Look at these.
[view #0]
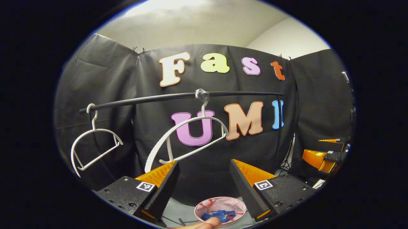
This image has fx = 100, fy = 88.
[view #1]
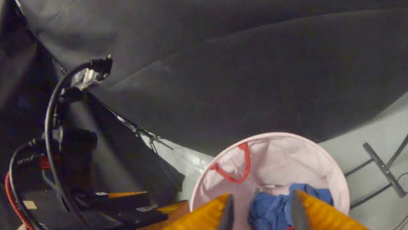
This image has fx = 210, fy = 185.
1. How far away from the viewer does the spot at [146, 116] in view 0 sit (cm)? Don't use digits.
Sixty-five centimetres.
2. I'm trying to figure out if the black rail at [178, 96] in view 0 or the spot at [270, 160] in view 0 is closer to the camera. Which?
The black rail at [178, 96] in view 0.
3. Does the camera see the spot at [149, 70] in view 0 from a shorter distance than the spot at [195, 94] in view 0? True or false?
False.
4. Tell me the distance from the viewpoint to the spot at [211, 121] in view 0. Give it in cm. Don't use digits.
Seventy-two centimetres.
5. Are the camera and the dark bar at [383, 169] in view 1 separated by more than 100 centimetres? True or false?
False.
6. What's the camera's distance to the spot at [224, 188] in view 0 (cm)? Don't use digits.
Seventy-three centimetres.
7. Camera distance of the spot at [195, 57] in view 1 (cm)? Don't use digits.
Fifty-six centimetres.
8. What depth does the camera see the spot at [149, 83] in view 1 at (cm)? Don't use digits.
Sixty-five centimetres.
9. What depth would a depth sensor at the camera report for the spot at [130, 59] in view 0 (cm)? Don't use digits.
Fifty-six centimetres.
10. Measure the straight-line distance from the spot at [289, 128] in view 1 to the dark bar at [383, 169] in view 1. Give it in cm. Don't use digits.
Forty-eight centimetres.
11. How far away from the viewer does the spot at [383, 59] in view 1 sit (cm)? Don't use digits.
Forty-two centimetres.
